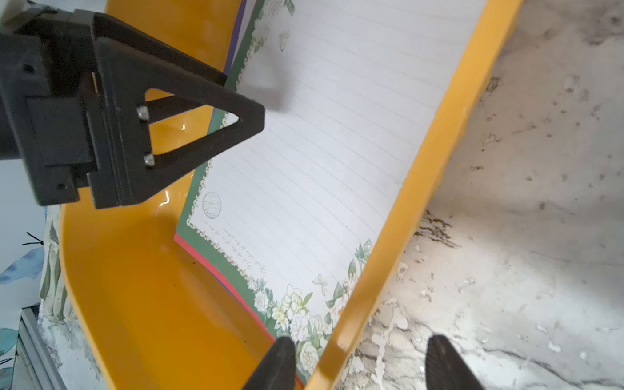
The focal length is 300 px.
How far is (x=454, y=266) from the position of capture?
14.3 cm

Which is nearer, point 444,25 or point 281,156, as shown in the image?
point 444,25

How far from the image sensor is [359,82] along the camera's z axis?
0.530 ft

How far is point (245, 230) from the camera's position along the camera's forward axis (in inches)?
8.40

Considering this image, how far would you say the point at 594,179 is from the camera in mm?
108

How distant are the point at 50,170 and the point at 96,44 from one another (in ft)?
0.17

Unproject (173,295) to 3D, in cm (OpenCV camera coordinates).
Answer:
(-10.6, 7.3, 25.3)

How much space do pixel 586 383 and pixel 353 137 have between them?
0.14 m

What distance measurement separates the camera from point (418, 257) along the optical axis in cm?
15.4

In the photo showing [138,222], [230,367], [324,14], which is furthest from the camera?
[138,222]

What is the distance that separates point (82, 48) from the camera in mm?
136

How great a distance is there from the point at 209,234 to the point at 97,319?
0.09 meters

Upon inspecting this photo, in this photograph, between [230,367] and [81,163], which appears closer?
[81,163]

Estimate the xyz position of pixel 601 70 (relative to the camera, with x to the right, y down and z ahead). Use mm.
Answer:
(120, -48, 107)

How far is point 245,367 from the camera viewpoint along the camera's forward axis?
8.60 inches

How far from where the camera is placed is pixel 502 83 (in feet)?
0.42

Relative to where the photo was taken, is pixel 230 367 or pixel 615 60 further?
pixel 230 367

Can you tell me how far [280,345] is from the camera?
0.299 ft

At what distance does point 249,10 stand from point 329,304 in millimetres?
190

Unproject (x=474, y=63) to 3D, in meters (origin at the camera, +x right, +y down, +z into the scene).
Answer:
(0.043, -0.033, 0.074)

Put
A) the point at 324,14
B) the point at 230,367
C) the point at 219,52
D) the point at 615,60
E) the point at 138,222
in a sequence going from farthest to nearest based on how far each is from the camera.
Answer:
the point at 138,222, the point at 219,52, the point at 230,367, the point at 324,14, the point at 615,60

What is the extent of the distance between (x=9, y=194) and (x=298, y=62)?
21.81 inches

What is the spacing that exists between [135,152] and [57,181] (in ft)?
0.10
